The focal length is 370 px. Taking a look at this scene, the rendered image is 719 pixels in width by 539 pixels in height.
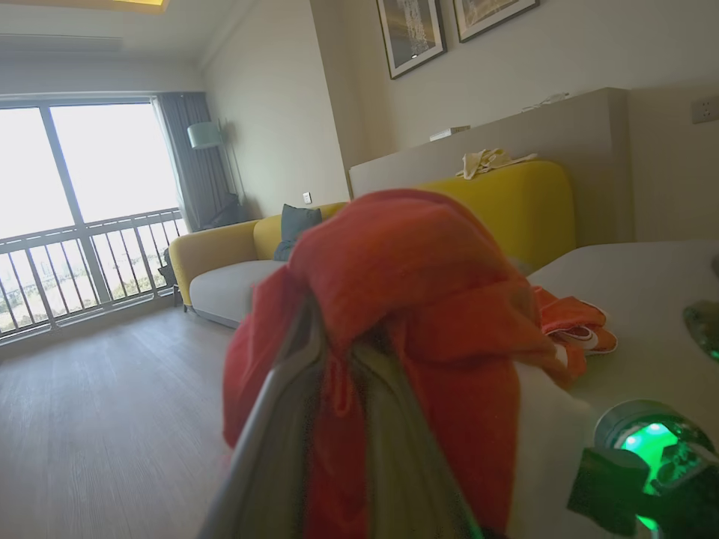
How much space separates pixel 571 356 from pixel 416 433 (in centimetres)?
48.4

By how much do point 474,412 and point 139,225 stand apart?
3723 millimetres

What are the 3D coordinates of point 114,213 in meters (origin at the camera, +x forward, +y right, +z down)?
(3.066, -2.124, -0.483)

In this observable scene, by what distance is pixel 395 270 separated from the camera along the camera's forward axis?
0.269 feet

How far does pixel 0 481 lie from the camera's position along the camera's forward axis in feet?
3.753

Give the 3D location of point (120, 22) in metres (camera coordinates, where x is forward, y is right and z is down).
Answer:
(2.426, -1.696, -1.757)

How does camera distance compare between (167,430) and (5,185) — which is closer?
(167,430)

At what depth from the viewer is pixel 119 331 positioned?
9.320 feet

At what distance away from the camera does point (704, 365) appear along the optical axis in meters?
0.469

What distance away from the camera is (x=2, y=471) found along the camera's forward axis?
1.199 metres

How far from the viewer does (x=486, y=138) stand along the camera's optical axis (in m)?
1.528

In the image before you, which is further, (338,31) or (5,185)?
(5,185)

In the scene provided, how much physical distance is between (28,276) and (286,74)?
2547 mm

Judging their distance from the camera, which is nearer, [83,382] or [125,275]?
[83,382]

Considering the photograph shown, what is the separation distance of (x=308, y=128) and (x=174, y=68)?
169.2 cm

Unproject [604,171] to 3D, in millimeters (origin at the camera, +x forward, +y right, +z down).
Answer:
(1265, 845, -341)

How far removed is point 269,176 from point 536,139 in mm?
2076

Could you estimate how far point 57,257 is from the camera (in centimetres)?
285.3

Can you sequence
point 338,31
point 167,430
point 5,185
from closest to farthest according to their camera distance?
1. point 167,430
2. point 338,31
3. point 5,185

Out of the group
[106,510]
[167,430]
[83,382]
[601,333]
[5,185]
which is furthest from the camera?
[5,185]

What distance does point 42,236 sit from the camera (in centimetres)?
276.4

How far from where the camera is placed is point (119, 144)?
9.982ft

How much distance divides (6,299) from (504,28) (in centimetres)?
376.6
